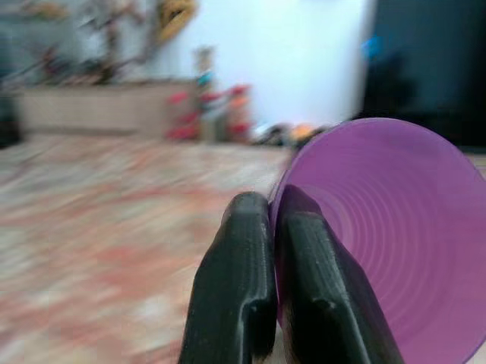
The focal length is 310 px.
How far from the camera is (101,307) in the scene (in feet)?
1.075

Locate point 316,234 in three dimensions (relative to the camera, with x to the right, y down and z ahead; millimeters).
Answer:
(15, 11, 67)

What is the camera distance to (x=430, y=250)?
119mm

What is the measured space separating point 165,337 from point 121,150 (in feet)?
2.316

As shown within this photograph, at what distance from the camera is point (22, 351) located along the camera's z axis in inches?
10.92

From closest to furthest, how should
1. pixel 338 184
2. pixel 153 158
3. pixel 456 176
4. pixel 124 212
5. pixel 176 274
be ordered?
pixel 456 176 → pixel 338 184 → pixel 176 274 → pixel 124 212 → pixel 153 158

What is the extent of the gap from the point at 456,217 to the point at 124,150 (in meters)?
0.896

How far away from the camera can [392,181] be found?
0.124 metres

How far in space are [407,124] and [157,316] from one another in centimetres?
30.3

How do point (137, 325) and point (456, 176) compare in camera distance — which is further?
point (137, 325)

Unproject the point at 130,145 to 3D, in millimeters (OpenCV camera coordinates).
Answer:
(-347, -112, 929)

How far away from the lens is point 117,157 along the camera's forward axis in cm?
85.0

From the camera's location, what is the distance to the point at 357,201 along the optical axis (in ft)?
0.444

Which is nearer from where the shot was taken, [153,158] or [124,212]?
[124,212]

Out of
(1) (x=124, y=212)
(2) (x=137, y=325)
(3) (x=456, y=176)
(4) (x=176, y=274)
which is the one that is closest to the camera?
(3) (x=456, y=176)

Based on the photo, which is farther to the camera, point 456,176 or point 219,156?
point 219,156

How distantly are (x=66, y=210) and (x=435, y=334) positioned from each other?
0.570 m

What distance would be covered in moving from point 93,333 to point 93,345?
0.016 metres

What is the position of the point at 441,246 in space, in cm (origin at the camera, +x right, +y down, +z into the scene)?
(7.4, 2.4, 11.6)

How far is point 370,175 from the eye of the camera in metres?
0.126

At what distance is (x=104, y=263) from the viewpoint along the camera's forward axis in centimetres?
39.4

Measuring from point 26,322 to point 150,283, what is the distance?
0.123m

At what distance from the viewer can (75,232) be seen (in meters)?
0.464
